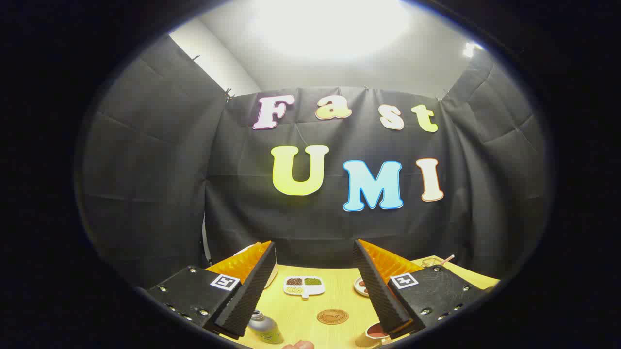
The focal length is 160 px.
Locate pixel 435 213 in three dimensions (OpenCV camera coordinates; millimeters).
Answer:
(719, 226, 738)

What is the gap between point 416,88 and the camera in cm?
144.2

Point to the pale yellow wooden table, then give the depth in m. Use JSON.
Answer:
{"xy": [335, 291], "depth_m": 0.452}

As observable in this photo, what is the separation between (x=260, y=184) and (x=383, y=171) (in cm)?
66.4

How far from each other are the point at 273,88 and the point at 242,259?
90.69 inches

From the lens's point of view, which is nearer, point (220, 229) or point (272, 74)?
point (220, 229)

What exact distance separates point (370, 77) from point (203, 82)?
5.916 feet

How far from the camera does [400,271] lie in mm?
84

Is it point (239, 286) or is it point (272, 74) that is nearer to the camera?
point (239, 286)

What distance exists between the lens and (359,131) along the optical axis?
2.830 feet

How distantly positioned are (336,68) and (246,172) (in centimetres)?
171.5

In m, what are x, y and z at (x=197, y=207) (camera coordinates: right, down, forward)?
(-0.693, 0.178, 0.734)

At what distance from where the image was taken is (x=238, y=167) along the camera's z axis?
835 mm

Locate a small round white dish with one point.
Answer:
(361,286)

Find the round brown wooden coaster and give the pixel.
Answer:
(333,316)

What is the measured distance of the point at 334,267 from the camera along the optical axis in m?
0.707

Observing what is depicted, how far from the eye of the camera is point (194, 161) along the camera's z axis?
2.420 feet

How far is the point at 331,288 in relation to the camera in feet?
1.546

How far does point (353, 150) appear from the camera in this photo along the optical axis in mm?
839

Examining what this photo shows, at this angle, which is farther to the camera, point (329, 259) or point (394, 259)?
point (329, 259)
